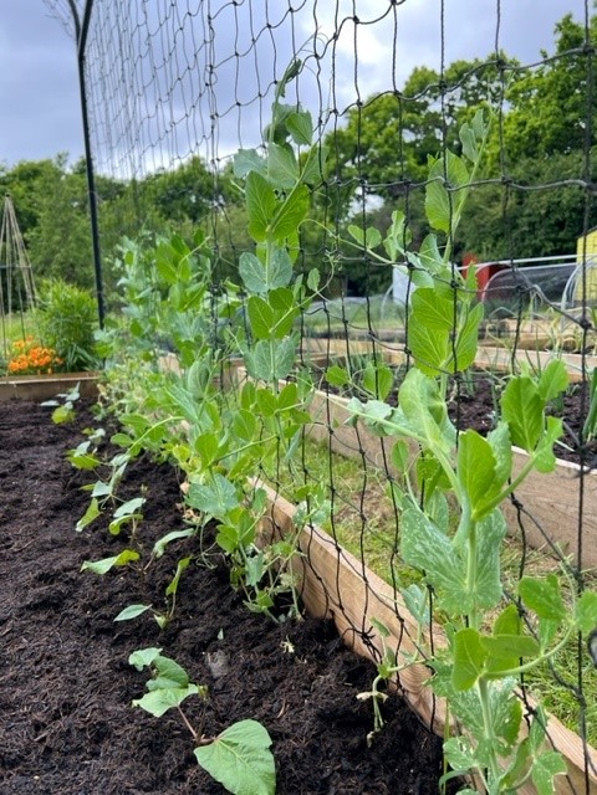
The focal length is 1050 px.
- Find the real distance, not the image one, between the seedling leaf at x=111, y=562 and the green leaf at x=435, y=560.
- That's roughly 35.5 cm.
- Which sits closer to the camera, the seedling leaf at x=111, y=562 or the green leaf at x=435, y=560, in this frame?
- I'd say the green leaf.
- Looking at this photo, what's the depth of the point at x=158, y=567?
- Roughly 108.5 cm.
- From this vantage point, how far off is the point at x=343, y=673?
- The point at x=343, y=673 sits about 96.8 cm away.
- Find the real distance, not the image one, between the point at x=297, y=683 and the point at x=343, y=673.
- Estimated: 4.3 cm.
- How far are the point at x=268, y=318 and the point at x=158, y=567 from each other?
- It comes to 29.7 cm.
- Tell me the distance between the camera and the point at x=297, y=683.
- The camera is 96.8 cm from the point at x=297, y=683.
